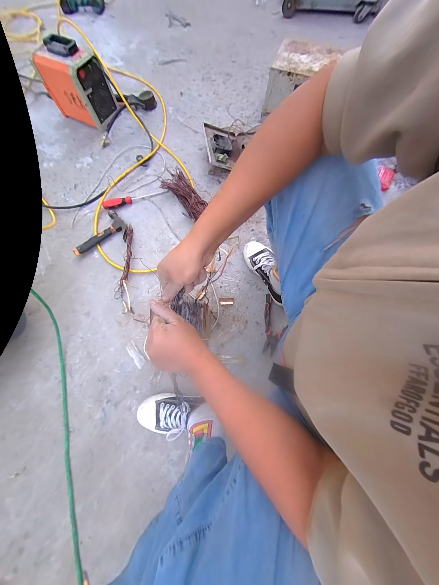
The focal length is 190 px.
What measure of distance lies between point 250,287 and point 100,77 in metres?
0.979

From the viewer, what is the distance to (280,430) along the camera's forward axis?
0.243 m

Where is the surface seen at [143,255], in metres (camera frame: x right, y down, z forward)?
(-0.266, -0.130, 0.683)

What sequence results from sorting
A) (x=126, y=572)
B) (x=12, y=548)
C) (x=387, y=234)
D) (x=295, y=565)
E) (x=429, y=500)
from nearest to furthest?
(x=429, y=500)
(x=387, y=234)
(x=295, y=565)
(x=126, y=572)
(x=12, y=548)

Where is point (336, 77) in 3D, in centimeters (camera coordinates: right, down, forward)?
(11.9, -21.9, 19.8)

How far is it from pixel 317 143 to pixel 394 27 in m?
0.094

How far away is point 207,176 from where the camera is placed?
80.6 centimetres

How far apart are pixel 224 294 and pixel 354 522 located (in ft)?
1.834

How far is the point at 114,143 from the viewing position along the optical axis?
0.830 meters

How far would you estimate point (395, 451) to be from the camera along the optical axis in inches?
4.96

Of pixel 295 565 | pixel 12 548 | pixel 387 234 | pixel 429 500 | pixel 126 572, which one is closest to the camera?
pixel 429 500

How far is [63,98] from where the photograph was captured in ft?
2.534

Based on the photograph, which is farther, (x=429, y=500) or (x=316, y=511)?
(x=316, y=511)

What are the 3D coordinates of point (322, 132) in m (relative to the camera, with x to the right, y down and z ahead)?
(0.122, -0.192, 0.232)

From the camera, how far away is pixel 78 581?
440mm

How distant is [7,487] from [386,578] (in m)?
0.800

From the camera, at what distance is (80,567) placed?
451 millimetres

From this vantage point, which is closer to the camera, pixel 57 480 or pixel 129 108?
pixel 57 480

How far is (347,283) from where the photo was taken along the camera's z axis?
0.159 meters

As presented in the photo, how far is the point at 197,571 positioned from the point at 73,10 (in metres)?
2.087

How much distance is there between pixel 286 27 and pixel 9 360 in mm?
2061

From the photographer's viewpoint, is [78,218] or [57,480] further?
[78,218]

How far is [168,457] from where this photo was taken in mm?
522
